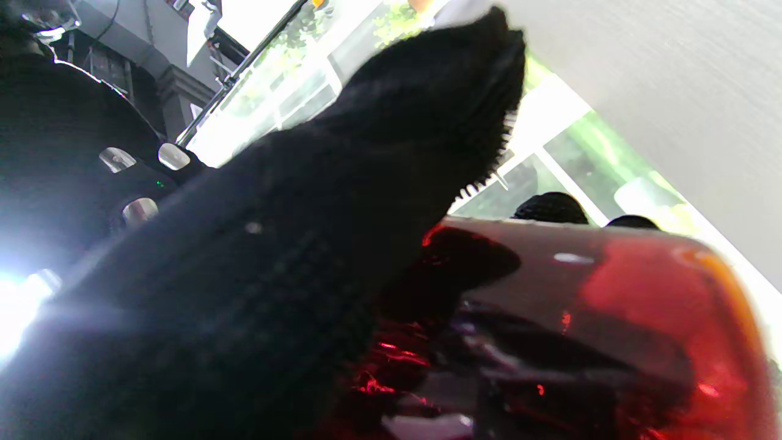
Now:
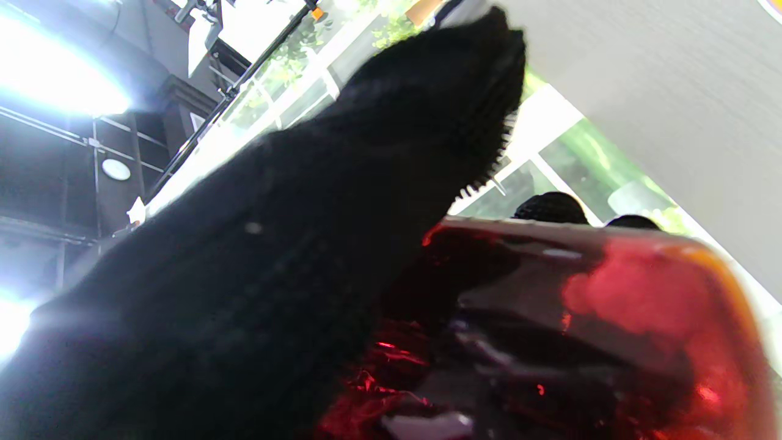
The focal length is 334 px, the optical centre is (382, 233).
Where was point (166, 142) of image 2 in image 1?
[165, 133]
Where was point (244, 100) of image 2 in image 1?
[242, 89]
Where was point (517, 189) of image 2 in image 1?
[520, 183]
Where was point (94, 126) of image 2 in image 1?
hidden
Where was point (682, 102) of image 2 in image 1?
[697, 91]
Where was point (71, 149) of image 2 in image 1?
hidden
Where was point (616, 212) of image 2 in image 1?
[622, 209]
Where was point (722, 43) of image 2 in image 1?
[746, 25]
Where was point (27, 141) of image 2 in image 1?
hidden
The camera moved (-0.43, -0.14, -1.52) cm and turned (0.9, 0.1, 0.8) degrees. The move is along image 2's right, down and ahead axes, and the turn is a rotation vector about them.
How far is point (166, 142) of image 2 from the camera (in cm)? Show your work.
In image 1: (165, 133)
Lens distortion: small
Corrected for the turn = (165, 133) rotated by (-0.9, -0.1, -0.8) degrees = (164, 142)
Disparity in x = 164 - 166 = -2 px, too small to triangulate
Depth by eye ≈ 341.9 cm
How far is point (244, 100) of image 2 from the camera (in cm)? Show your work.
In image 1: (242, 89)
Lens distortion: small
Corrected for the turn = (242, 89) rotated by (-0.9, -0.1, -0.8) degrees = (240, 97)
Disparity in x = 240 - 244 = -4 px, too small to triangulate
Depth by eye ≈ 101.9 cm
